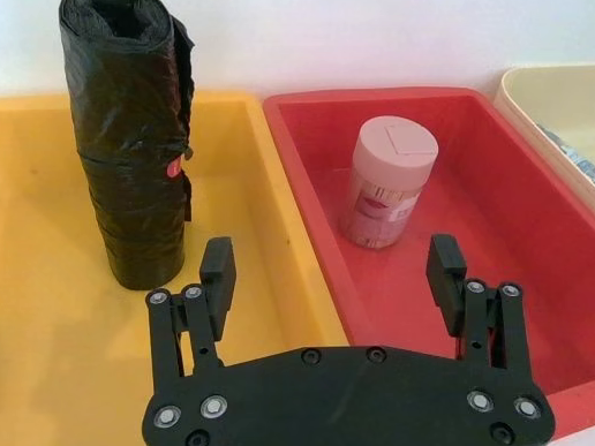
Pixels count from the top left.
So how far away from us is the garbage bag at (129, 130) in this picture?
a) 121mm
b) 75mm
c) 47mm
d) 195mm
=> d
Tell me which of the surface at (532, 69) and the surface at (215, 380) is more distant from the lens.
a) the surface at (215, 380)
b) the surface at (532, 69)
=> b
depth check: the surface at (516, 355) beyond the surface at (369, 42)?
a) Yes
b) No
=> b
Compute the depth of the surface at (382, 429) in camera coordinates.
a) 201mm
b) 60mm
c) 110mm
=> c
Compute the depth of the surface at (540, 360) in camera coordinates.
a) 112mm
b) 291mm
c) 181mm
=> b
What is the Euclidean distance between the garbage bag at (129, 130) and the surface at (369, 42)?
a) 99mm
b) 25mm
c) 50mm
d) 199mm
=> d
